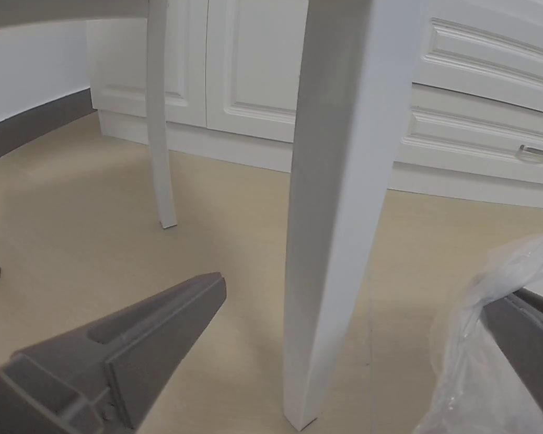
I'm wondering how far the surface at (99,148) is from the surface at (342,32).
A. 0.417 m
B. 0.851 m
B
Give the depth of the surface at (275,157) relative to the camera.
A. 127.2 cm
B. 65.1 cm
B
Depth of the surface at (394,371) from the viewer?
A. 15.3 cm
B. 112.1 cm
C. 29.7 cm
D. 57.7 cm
C
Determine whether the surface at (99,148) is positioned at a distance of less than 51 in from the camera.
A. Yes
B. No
A
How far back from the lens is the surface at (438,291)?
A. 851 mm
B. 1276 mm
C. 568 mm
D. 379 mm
D
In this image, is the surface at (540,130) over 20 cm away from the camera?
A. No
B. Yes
B
